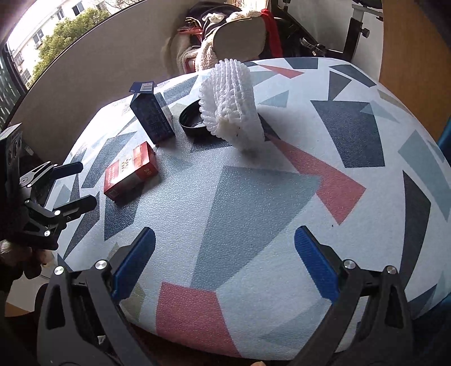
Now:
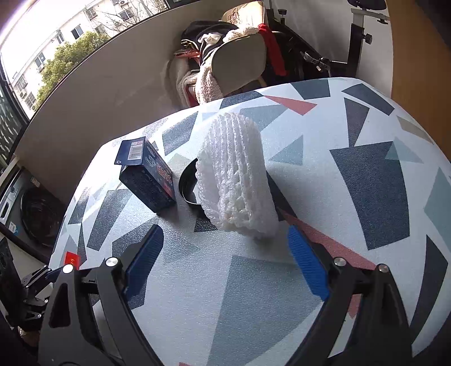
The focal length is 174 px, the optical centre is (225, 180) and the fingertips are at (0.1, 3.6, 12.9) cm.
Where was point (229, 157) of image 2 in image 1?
[227, 81]
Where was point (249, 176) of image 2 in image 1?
[241, 92]
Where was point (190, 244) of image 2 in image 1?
[185, 161]
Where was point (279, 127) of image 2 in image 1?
[269, 85]
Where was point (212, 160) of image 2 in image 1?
[213, 85]
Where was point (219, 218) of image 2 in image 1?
[216, 120]
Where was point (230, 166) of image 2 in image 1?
[227, 86]
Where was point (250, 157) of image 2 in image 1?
[243, 84]
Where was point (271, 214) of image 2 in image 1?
[259, 126]
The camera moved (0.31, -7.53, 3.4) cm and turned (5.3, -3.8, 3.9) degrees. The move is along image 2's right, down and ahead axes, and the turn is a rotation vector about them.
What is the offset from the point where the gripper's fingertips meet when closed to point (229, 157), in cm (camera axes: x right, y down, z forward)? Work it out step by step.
Match in image 1: (227, 81)
Lens distortion: too large to triangulate
Depth by eye ≈ 15.0 cm
Right of the camera = (x − centre x) × depth ÷ focal length = (229 − 225) × 15.0 ÷ 174 = 0.3 cm
Down from the camera = (y − centre y) × depth ÷ focal length = (157 − 180) × 15.0 ÷ 174 = -2.0 cm
Offset = (right, down, depth) − fingertips = (0.3, -2.0, 15.0) − (0.1, 3.6, 12.9) = (0.2, -5.6, 2.1) cm
Between the fingers? no
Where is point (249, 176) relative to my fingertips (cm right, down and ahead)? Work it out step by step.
Match in image 1: (241, 92)
Lens distortion: too large to triangulate
Depth by eye ≈ 14.0 cm
Right of the camera = (x − centre x) × depth ÷ focal length = (249 − 225) × 14.0 ÷ 174 = 1.9 cm
Down from the camera = (y − centre y) × depth ÷ focal length = (176 − 180) × 14.0 ÷ 174 = -0.3 cm
Offset = (right, down, depth) − fingertips = (1.9, -0.3, 14.0) − (0.1, 3.6, 12.9) = (1.8, -3.9, 1.1) cm
Between the fingers? no
